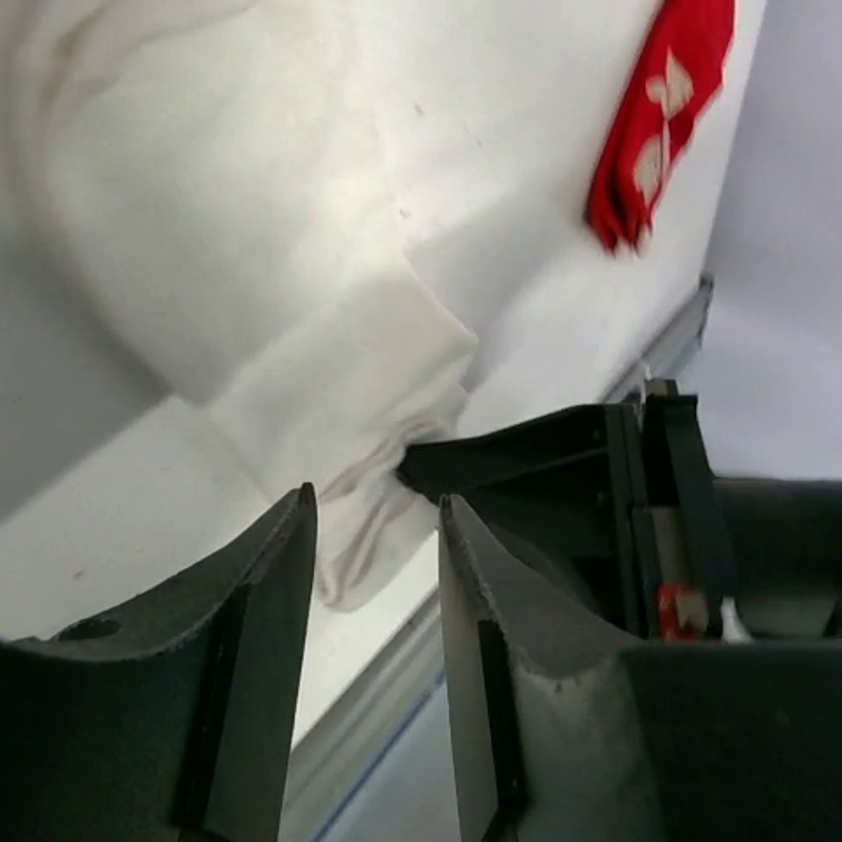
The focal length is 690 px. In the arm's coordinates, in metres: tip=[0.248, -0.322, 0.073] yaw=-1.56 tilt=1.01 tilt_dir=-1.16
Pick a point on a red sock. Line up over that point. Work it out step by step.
Red sock: at (677, 74)
Spot straight below the gripper: (187, 422)
Gap right in the image ≈ 0.315 m
Gap up in the image ≈ 0.067 m
Image right, in the arm's axes = (cos(yaw), sin(yaw)) = (cos(-1.56), sin(-1.56)) = (0.011, -1.000)
Image up, in the arm's axes = (-sin(yaw), cos(yaw)) = (1.000, 0.011)
Move = gap right × image right + gap up × image up = 0.315 × (0.011, -1.000) + 0.067 × (1.000, 0.011) = (0.070, -0.314) m
New position = tip + move = (0.248, -0.322) + (0.070, -0.314) = (0.318, -0.636) m
Length of the move = √(0.070² + (-0.314)²) = 0.322 m
Lined up before moving (within 0.02 m)? 0.322 ≥ 0.02, so no
